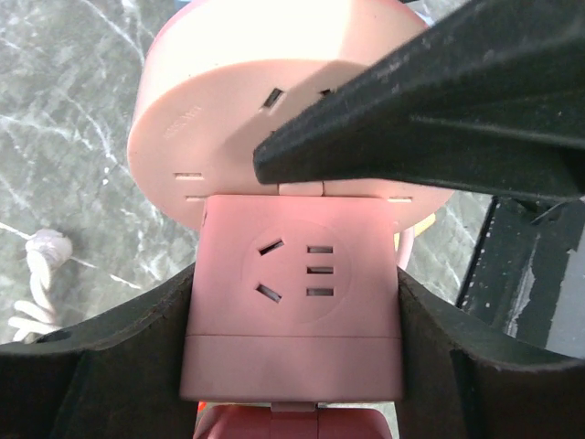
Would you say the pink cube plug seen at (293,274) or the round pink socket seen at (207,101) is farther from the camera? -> pink cube plug
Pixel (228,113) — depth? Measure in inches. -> 3.7
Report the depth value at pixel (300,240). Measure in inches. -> 4.5
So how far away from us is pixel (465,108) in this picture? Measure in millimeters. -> 70
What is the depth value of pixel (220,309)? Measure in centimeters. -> 10.8
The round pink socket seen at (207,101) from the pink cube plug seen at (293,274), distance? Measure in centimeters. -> 5.1
